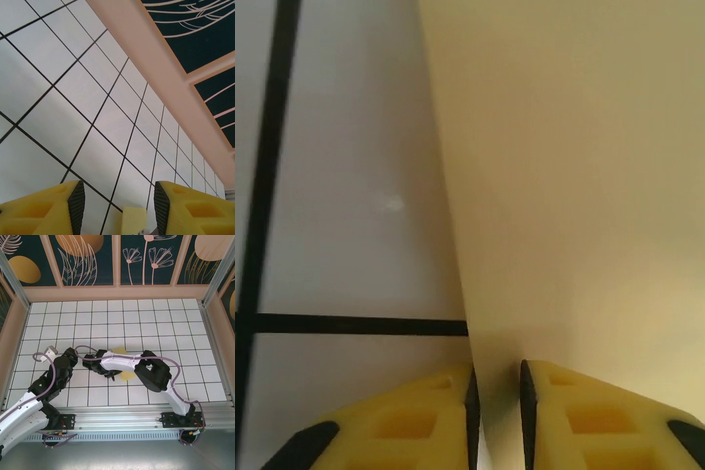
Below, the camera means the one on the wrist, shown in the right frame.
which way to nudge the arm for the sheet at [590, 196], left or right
Right
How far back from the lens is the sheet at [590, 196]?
About 106 mm
